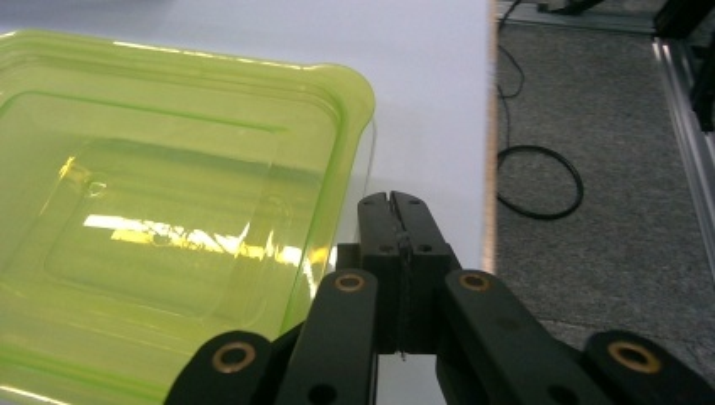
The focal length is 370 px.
The range from the camera to the surface at [135, 161] is 0.18 m.
The range from the camera to the surface at [95, 363] is 0.12 m.
The range from the camera to the surface at [365, 179] is 0.17 m.
